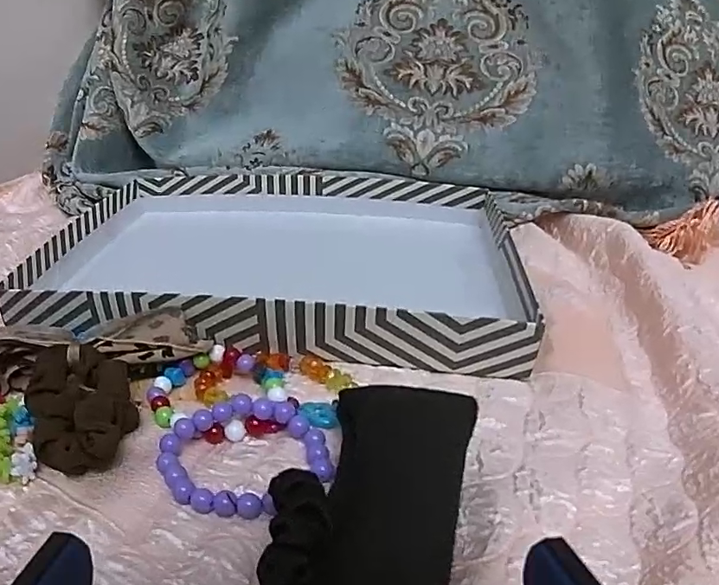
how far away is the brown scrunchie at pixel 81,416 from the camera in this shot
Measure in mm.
196

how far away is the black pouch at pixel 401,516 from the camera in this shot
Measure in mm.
148

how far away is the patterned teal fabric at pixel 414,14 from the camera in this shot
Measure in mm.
517

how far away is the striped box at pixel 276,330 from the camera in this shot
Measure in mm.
275

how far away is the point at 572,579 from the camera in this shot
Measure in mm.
84

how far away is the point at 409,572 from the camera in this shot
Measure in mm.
131

